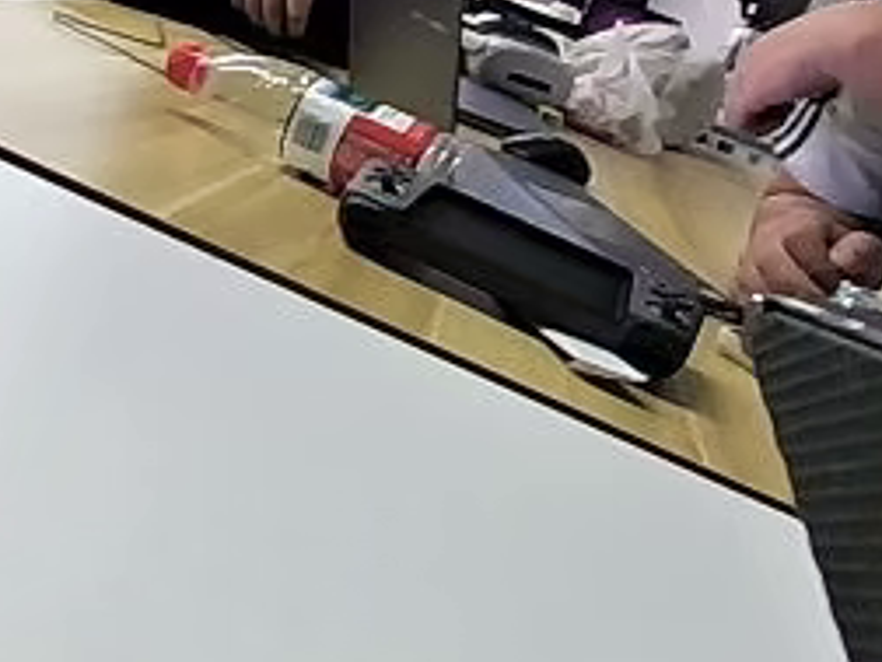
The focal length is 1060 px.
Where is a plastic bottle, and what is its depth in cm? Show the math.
Position in the image: (330, 131)
Opposite edges: (284, 162), (322, 79)
Size in pixels = sqrt((322 - 284)**2 + (162 - 79)**2) = 91 px
True size ~ 6.0 cm
Depth = focal length * true size / size in pixels = 1060 * 6.0 / 91 = 69.9 cm
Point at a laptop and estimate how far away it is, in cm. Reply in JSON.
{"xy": [400, 19], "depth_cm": 84.7}
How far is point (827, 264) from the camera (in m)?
0.840
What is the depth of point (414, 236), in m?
0.571
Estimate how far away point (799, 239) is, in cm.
85.8
